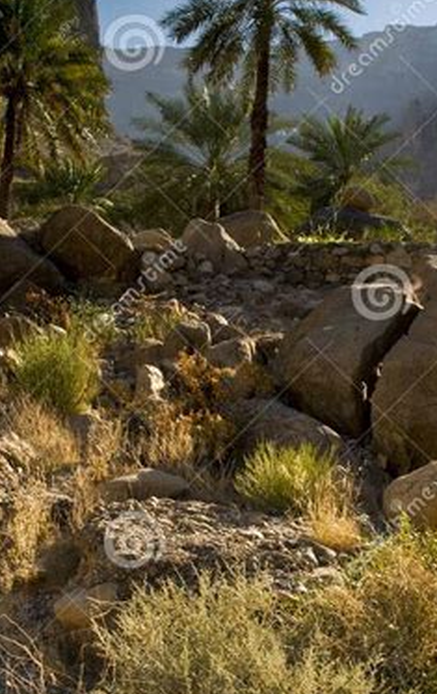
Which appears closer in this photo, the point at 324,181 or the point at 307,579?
the point at 307,579

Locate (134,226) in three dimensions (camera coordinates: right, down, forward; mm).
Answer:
(-2067, -2971, 22763)

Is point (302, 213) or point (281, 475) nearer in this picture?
point (281, 475)

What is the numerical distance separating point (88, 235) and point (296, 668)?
29.7ft

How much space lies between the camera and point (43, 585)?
15.9ft

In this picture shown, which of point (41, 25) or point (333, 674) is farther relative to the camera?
point (41, 25)

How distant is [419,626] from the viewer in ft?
11.5

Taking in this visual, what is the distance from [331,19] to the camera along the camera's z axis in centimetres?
1800

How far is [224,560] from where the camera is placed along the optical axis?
4.50m

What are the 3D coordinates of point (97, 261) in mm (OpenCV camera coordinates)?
(-1517, -1060, 11510)

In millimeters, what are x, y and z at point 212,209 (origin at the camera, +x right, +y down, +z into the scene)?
(-118, -3245, 21744)

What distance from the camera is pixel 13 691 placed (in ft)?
12.7

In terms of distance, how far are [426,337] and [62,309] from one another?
4602 millimetres

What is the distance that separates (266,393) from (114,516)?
280 centimetres

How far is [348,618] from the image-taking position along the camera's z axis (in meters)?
3.66

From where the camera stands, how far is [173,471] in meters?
6.23

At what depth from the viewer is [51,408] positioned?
24.2 feet

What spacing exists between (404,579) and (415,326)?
3446 mm

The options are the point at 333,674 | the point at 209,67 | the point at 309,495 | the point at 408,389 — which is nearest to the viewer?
the point at 333,674

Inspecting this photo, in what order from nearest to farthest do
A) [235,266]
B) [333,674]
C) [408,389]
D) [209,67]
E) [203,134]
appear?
[333,674] → [408,389] → [235,266] → [209,67] → [203,134]

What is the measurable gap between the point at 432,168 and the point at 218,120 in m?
45.3

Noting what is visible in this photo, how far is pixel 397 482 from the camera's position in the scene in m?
5.45

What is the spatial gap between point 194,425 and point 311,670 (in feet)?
12.9
